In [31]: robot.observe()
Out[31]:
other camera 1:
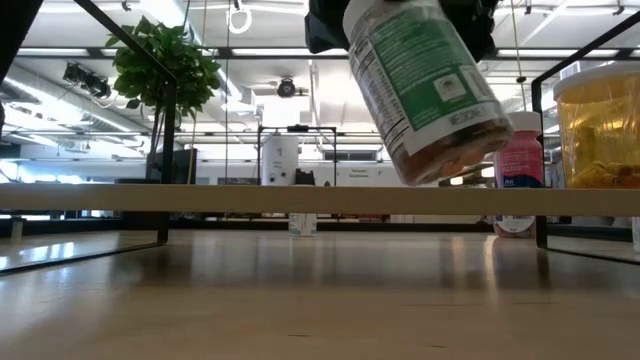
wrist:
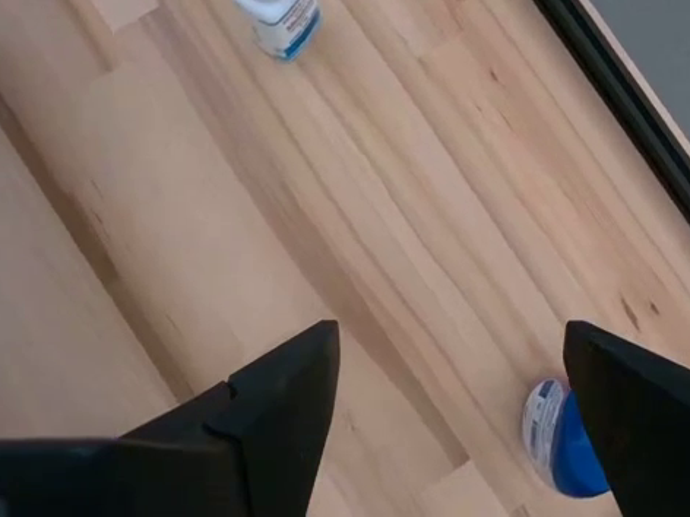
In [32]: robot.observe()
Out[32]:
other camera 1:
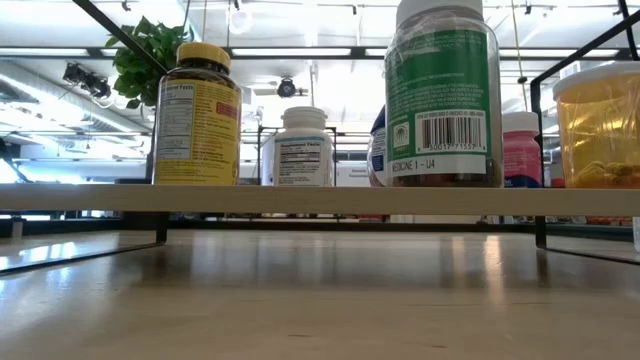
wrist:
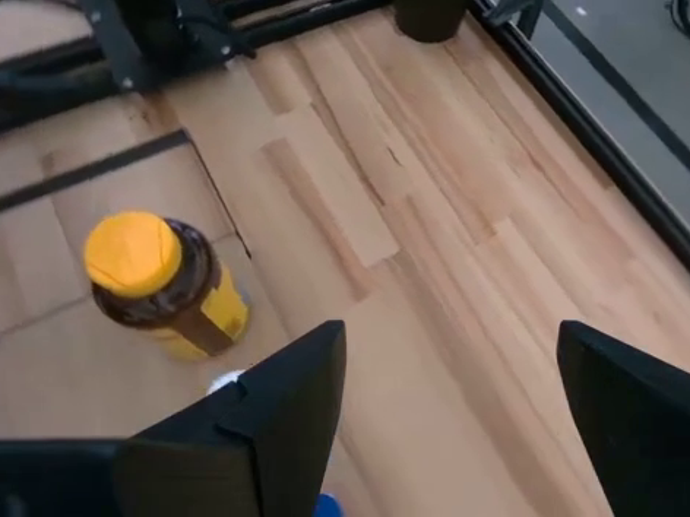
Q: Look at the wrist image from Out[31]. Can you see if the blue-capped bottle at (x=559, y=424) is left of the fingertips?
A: no
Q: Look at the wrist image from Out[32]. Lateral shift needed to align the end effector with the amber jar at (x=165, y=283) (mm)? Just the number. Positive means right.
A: -153
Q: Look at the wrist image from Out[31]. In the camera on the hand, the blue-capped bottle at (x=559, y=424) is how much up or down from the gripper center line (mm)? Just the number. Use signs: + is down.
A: 143
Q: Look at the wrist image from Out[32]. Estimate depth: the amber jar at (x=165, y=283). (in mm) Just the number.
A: 273
